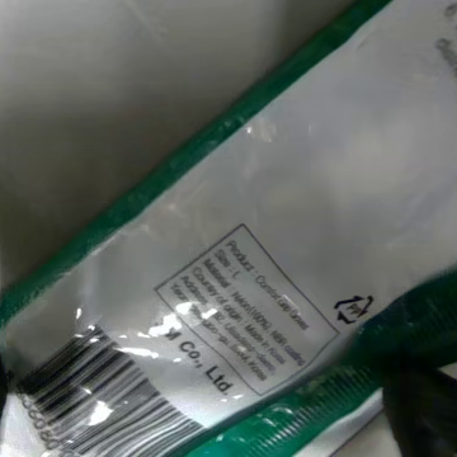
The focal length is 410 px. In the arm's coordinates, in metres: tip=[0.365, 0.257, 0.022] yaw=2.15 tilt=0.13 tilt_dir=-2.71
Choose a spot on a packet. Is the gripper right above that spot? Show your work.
Packet: at (399, 158)
Where the gripper would land: (188, 375)
Offset right in the image ≈ 0.036 m
Offset up in the image ≈ 0.052 m
Image right, in the arm's axes = (cos(yaw), sin(yaw)) = (cos(2.15), sin(2.15)) = (-0.547, 0.837)
Image up, in the arm's axes = (-sin(yaw), cos(yaw)) = (-0.837, -0.547)
Move = offset right × image right + offset up × image up = 0.036 × (-0.547, 0.837) + 0.052 × (-0.837, -0.547) = (-0.063, 0.002) m
Target = tip + move = (0.365, 0.257) + (-0.063, 0.002) = (0.302, 0.259) m
Distance to move = √((-0.063)² + 0.002²) = 0.063 m
Lined up (within 0.02 m)? 0.063 ≥ 0.02, so no
